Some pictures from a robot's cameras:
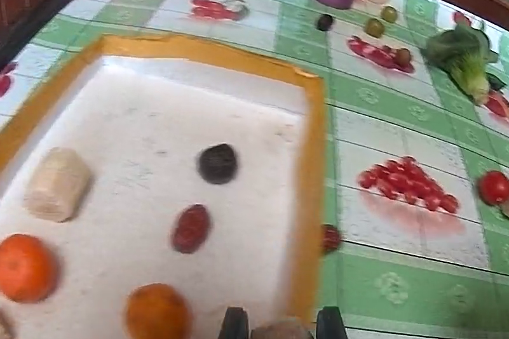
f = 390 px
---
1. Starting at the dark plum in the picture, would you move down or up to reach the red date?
down
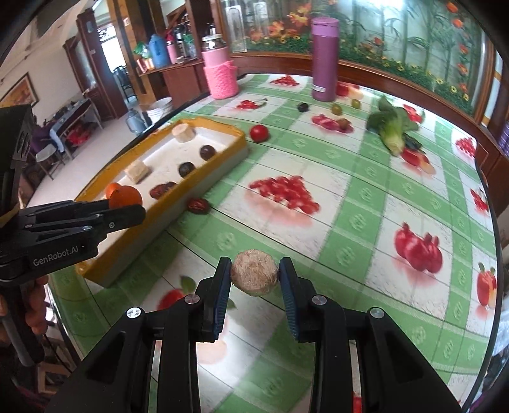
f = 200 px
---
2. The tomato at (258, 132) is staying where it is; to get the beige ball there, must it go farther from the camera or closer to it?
farther
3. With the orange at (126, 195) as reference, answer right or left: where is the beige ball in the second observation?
right
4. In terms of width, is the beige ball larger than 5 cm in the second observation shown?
nope
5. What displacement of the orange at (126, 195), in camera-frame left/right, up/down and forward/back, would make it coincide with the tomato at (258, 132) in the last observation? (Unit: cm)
12.4 cm to the right, 11.4 cm up, 14.9 cm forward
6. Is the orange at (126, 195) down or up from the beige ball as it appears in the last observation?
up
